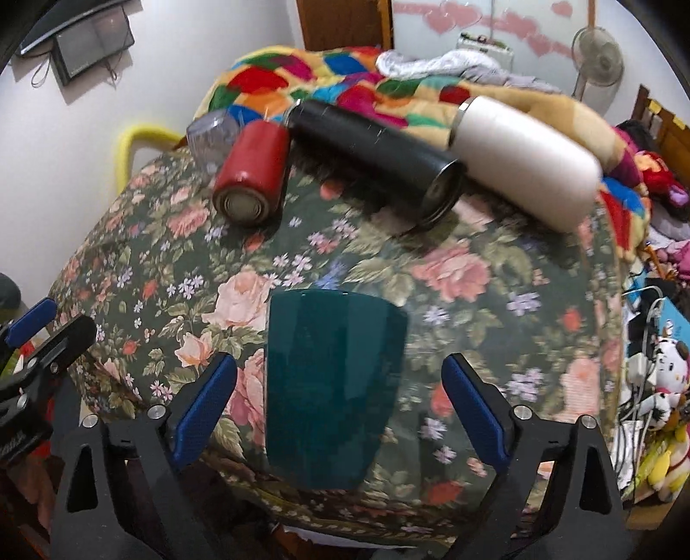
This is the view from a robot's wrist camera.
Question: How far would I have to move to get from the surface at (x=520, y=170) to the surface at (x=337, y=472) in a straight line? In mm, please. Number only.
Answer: 240

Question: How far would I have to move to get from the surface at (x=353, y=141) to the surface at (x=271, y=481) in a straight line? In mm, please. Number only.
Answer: 357

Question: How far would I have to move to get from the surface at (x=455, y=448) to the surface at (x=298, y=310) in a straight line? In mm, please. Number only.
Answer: 125

